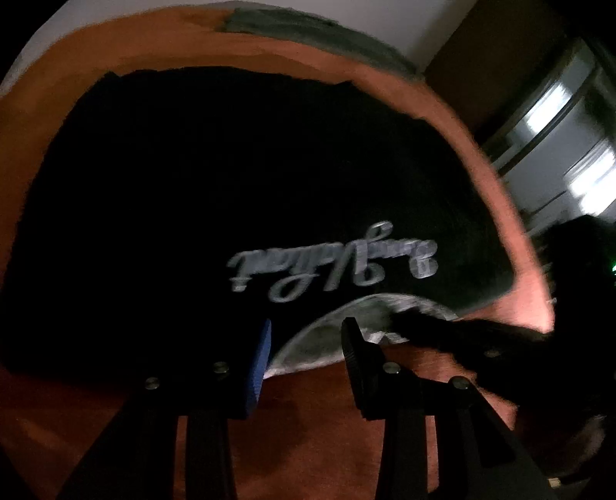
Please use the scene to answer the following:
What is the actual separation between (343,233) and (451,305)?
0.106 meters

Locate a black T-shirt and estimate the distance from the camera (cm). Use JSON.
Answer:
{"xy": [231, 192], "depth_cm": 14.4}

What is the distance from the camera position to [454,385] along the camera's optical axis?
6.5 cm

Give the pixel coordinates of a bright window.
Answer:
(549, 107)

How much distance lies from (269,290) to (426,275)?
0.366 feet

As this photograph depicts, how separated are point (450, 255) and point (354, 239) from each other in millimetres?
88

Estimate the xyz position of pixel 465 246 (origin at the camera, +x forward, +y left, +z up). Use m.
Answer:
(0.173, -0.138, 0.012)

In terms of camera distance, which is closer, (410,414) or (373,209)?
(410,414)

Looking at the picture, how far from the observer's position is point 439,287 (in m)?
0.160

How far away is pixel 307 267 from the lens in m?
0.139

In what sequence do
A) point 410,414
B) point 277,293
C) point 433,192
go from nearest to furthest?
point 410,414, point 277,293, point 433,192

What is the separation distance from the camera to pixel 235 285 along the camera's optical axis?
0.420ft

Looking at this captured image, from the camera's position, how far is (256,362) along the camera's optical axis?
0.284 feet

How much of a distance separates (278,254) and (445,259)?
0.129 metres

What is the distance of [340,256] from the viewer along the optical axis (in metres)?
0.144

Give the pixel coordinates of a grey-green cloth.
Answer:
(308, 26)

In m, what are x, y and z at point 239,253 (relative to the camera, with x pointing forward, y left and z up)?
(0.133, 0.038, 0.004)

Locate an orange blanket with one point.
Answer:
(308, 423)

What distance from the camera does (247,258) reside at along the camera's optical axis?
0.133 metres

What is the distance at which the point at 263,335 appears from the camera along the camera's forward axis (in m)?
0.102

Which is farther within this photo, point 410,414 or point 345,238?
point 345,238
